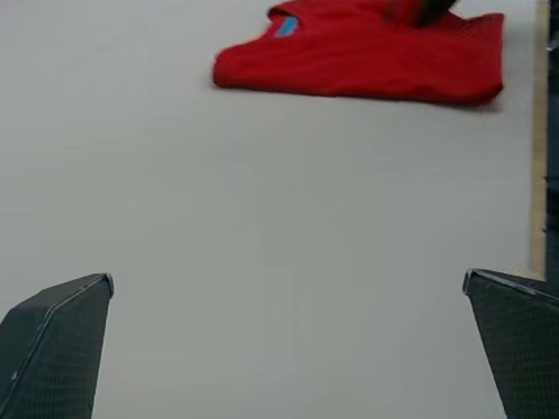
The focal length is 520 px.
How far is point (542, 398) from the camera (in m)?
0.077
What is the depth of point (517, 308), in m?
0.083
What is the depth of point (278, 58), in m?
0.431
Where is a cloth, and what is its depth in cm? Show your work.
Position in the image: (326, 45)
Edge pixels: (263, 35), (500, 50)
Apparent size = √((500 − 263)² + (50 − 35)²) = 237 px
Real size ≈ 19.7 cm
Depth = focal length × real size / apparent size = 520 × 19.7 / 237 = 43.2 cm
